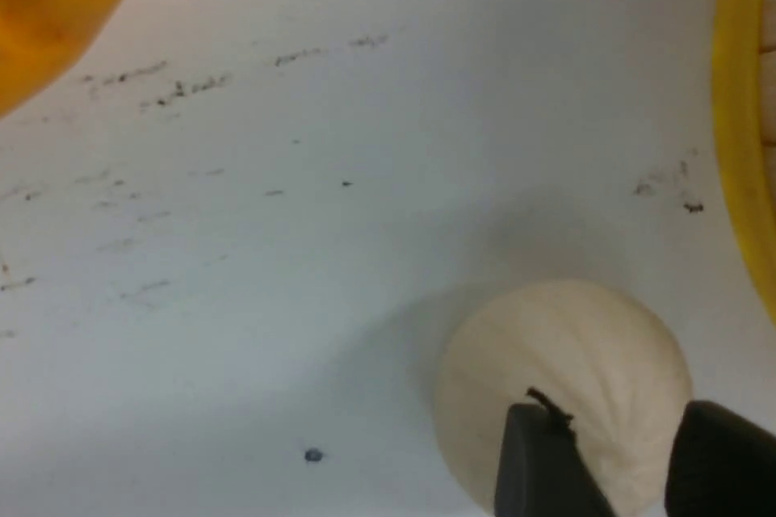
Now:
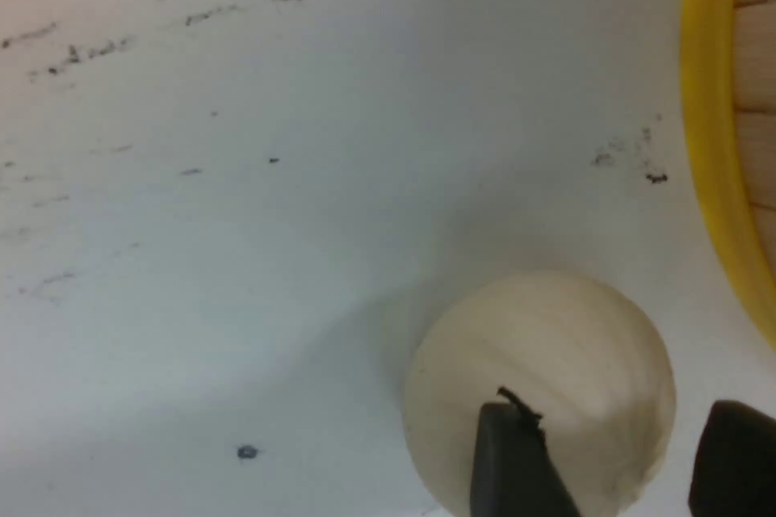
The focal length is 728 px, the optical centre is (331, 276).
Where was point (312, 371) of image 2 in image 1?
[375, 376]
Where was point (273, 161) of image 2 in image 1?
[346, 184]
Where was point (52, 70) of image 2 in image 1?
[160, 102]
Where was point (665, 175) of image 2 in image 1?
[701, 205]
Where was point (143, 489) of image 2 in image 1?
[217, 483]
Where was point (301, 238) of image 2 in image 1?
[369, 254]
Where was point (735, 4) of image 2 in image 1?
[759, 50]
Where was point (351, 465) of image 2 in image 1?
[408, 468]
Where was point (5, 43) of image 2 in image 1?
[122, 77]
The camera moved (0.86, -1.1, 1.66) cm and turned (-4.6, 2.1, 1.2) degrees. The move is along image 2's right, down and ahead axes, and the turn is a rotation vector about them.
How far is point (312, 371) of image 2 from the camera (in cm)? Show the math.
Match in image 1: (375, 376)
Lens distortion: small
Corrected for the turn = (375, 376) rotated by (4.6, -2.1, -1.2) degrees = (349, 316)
Shift in y = 316 - 371 = -55 px
Pixels from centre = 316 - 276 = 40 px
Depth = (focal length * move down - pixels from centre * move ahead) / shift = (728 * (-1.1) - 40 * 1.66) / (-55) = (-800.8 - 66.4) / (-55) = -867.2 / (-55) = 15.8 cm
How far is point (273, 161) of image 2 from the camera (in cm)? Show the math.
Match in image 1: (346, 184)
Lens distortion: small
Corrected for the turn = (346, 184) rotated by (4.6, -2.1, -1.2) degrees = (317, 124)
Shift in x = 317 - 273 = 44 px
Pixels from centre = 317 - 331 = -14 px
Depth = (focal length * move right - pixels from centre * move ahead) / shift = (728 * 0.86 - (-14) * 1.66) / 44 = (626.08 - (-23.24)) / 44 = 649.32 / 44 = 14.8 cm
